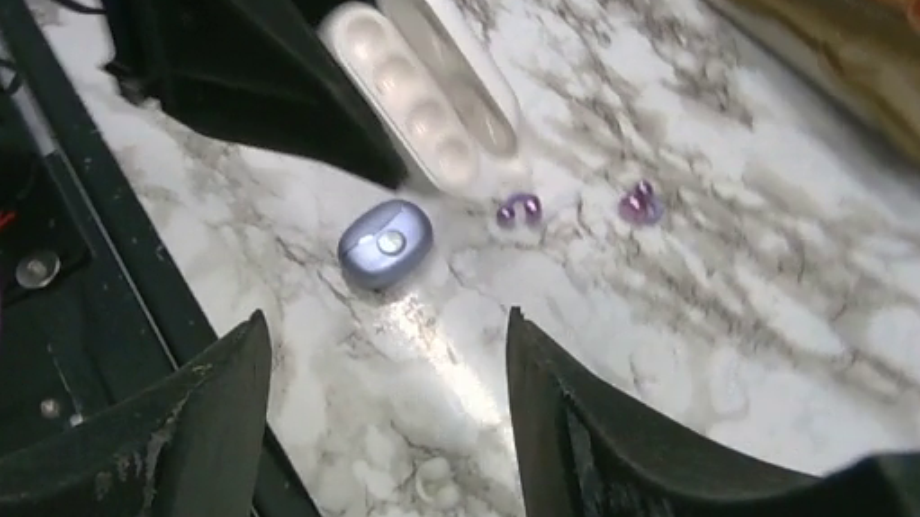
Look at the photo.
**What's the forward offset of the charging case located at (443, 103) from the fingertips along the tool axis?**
Approximately 3.7 in.

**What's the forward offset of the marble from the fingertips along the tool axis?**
Approximately 6.3 in.

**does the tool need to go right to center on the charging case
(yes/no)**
Yes.

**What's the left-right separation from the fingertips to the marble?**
9.4 in right.

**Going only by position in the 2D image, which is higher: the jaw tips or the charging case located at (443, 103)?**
The charging case located at (443, 103).

